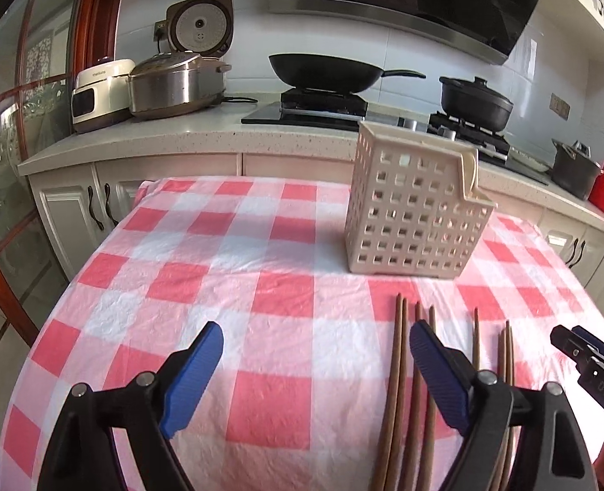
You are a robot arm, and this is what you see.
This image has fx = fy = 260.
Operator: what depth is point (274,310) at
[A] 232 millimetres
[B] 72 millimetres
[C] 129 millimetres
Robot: A
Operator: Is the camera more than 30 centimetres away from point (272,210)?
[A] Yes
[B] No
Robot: A
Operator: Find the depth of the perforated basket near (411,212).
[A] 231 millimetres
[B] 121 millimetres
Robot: A
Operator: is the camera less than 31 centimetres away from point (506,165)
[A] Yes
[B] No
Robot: B
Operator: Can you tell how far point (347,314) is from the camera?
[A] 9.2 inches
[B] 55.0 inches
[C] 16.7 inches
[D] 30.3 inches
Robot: A
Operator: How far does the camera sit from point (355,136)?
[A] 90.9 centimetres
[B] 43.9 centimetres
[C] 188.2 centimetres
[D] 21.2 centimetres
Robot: B
